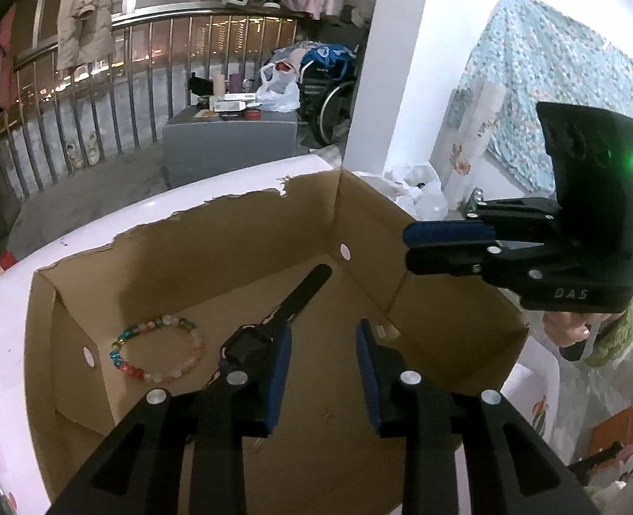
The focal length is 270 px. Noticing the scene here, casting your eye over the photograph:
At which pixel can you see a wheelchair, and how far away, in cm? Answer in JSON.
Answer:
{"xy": [327, 96], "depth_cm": 139.5}

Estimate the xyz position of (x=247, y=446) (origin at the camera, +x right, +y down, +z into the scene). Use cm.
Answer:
(-5.4, 14.4, 16.5)

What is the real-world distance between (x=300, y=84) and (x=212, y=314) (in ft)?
4.87

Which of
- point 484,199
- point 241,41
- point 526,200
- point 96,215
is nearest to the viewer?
point 526,200

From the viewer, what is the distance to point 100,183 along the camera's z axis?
125.8 centimetres

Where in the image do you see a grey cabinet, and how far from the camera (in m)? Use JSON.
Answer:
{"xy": [231, 145], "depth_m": 0.959}

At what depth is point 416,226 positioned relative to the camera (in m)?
0.15

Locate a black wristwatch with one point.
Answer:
[274, 321]

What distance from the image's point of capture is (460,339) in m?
0.20

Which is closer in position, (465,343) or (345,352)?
(465,343)

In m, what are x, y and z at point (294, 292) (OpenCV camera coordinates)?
(-0.022, 0.036, 0.276)

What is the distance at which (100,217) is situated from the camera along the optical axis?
1.05 m

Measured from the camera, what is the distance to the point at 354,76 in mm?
1334

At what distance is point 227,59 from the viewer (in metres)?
1.62

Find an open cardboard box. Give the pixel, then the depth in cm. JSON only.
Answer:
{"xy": [433, 316], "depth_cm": 21.6}

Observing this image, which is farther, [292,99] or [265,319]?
[292,99]

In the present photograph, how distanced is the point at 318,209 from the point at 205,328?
0.526 ft

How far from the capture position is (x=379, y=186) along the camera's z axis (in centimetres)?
122.7

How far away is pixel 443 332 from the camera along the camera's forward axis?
21.1cm

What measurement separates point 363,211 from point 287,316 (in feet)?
0.40

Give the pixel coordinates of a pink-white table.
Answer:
(11, 334)

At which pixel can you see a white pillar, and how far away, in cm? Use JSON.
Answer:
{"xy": [393, 70], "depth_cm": 98.0}

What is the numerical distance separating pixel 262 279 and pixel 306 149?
150.1 centimetres
